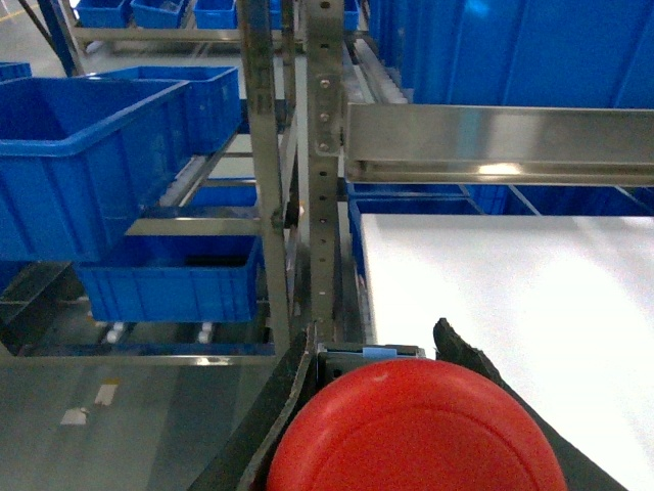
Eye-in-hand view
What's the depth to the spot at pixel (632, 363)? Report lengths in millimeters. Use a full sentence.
The spot at pixel (632, 363) is at a depth of 432 millimeters.
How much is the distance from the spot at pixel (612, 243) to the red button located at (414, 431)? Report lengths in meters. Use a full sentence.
distance from the spot at pixel (612, 243) to the red button located at (414, 431) is roughly 0.646 meters
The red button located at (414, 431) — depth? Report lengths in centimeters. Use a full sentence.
Along the camera's viewing axis, the red button located at (414, 431) is 6.1 centimeters out.
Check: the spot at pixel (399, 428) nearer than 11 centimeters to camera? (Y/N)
Y
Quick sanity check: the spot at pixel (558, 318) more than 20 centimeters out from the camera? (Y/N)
Y
